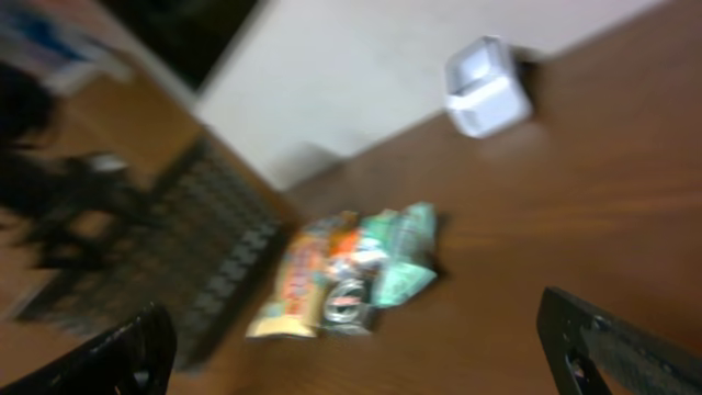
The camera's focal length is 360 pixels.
Input: how far is the white barcode scanner at (x=485, y=88) in front of gripper along the direction its pointing
(Unit: cm) Leave out the unit.
Output: 39.6
Input: I'd like to know the vertical offset, gripper frame, from my fingers' line to the white barcode scanner at (x=485, y=88). (Unit: cm)
Output: 0.9 up
Input: Check whether the white barcode scanner at (x=485, y=88) lies right of the TCP. True or false?
Output: true
